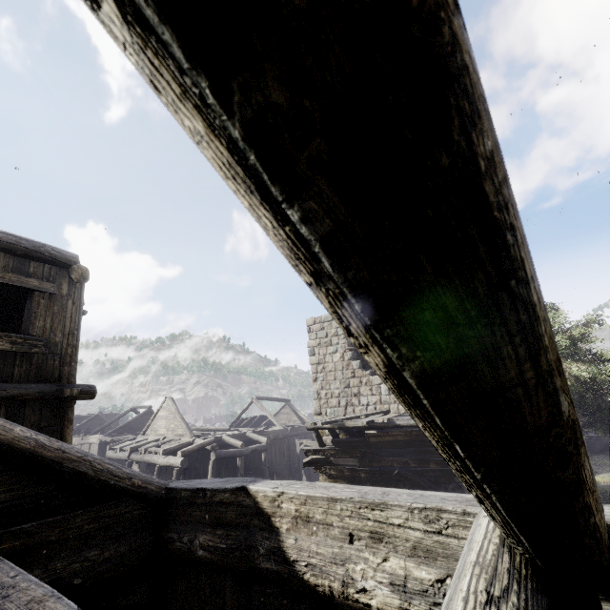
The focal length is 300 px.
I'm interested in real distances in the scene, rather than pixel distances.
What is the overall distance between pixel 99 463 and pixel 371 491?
3276 mm

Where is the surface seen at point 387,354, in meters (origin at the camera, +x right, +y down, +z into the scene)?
(0.18, 0.11, 0.66)

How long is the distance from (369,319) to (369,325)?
2 centimetres

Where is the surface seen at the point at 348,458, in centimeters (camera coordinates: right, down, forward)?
(181, 642, 1272)

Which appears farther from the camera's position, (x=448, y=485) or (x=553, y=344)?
(x=448, y=485)

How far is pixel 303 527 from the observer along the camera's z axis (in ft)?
9.42

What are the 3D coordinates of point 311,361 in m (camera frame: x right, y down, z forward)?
(0.31, 2.87, 15.42)

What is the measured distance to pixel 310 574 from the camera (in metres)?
2.67

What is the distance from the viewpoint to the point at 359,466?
12.6 meters

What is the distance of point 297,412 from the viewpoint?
1326 inches

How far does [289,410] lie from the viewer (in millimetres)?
34781

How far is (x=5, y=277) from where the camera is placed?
5672 millimetres

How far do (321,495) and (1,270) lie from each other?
7003 mm

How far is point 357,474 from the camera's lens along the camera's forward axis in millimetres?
12750

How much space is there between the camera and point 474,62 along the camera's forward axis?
46 centimetres

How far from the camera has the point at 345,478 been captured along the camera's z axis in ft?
43.7

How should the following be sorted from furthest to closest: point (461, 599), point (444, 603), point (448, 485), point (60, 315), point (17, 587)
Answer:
point (448, 485)
point (60, 315)
point (17, 587)
point (444, 603)
point (461, 599)

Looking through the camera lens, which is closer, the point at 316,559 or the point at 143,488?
the point at 316,559

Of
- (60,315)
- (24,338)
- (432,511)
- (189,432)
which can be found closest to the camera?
(432,511)

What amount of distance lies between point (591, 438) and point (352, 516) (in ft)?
139

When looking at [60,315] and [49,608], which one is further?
[60,315]

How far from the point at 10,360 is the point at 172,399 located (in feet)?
71.1

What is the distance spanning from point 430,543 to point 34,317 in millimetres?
7357
